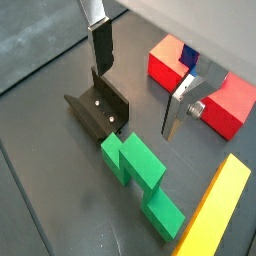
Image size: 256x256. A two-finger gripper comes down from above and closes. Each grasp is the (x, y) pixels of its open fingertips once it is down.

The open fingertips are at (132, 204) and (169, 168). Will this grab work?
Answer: Yes

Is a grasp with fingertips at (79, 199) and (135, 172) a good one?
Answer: No

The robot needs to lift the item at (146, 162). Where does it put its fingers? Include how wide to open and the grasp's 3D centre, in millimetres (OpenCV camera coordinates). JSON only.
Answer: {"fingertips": [[113, 182], [166, 159]], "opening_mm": 85, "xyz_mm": [23, 49, 235]}

